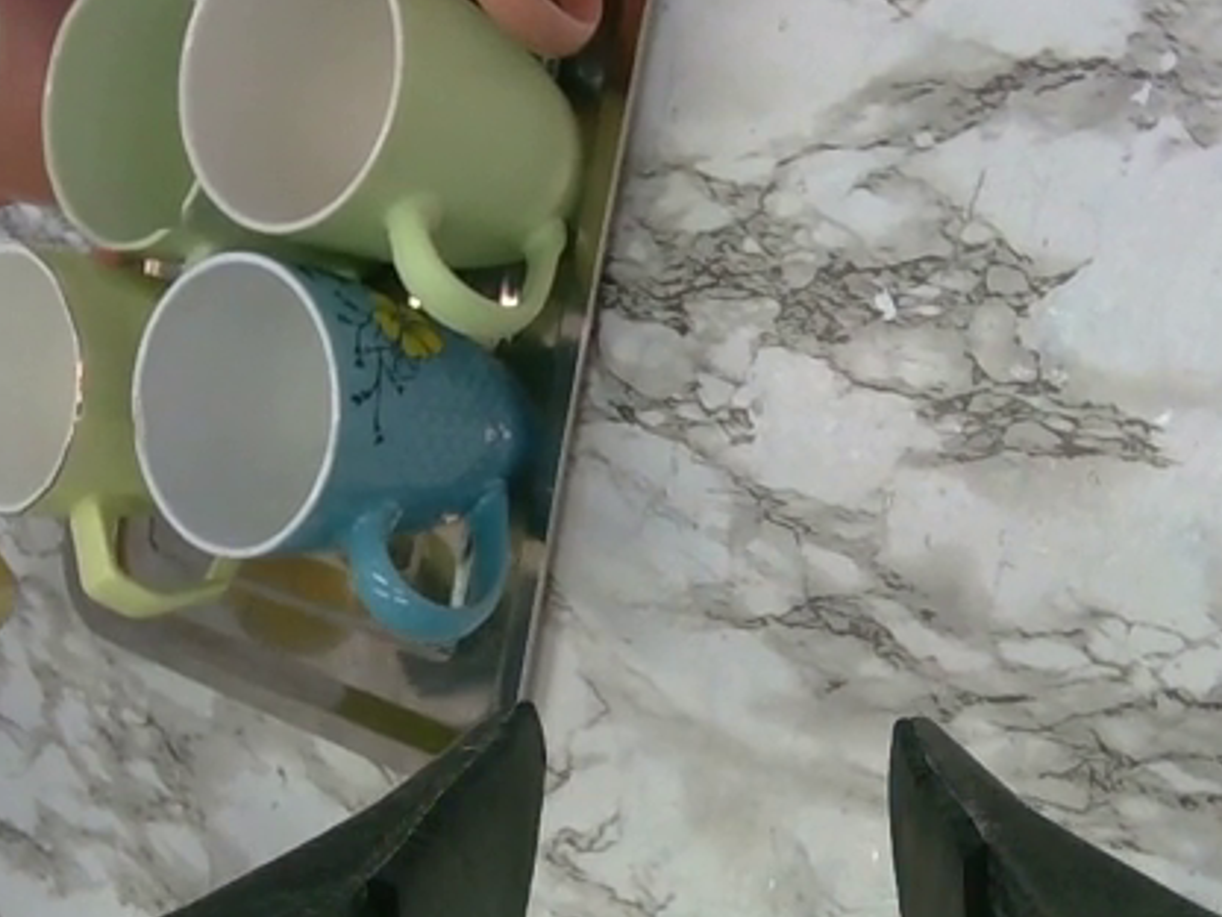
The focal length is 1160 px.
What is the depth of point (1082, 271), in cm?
30.8
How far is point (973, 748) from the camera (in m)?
0.328
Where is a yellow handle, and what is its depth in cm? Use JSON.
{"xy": [95, 515], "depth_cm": 34.8}
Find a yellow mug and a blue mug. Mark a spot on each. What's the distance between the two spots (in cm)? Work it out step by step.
Yellow mug: at (30, 345), depth ≈ 36.8 cm
Blue mug: at (415, 421), depth ≈ 32.2 cm
Offset across the image ≈ 14.3 cm
Depth offset = 36.8 − 32.2 = 4.6 cm
Total distance = √(offset across the image² + depth offset²) = √(14.3² + 4.6²) = 15.0 cm
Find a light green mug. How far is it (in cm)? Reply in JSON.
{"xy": [430, 154], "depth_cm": 30.0}
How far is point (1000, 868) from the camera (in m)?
0.091
